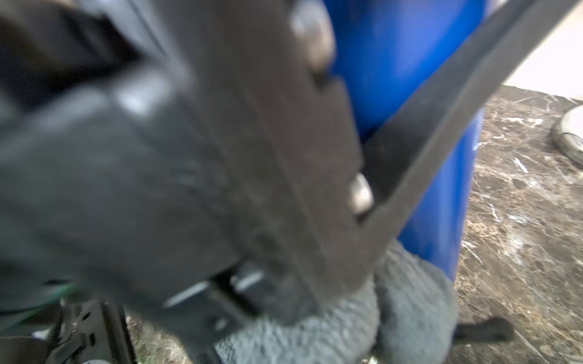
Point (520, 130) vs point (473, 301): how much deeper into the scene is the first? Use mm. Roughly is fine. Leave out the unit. 114
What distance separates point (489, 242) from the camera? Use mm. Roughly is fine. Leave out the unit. 242
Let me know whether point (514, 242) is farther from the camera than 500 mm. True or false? false
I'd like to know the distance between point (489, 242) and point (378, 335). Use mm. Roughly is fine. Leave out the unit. 276
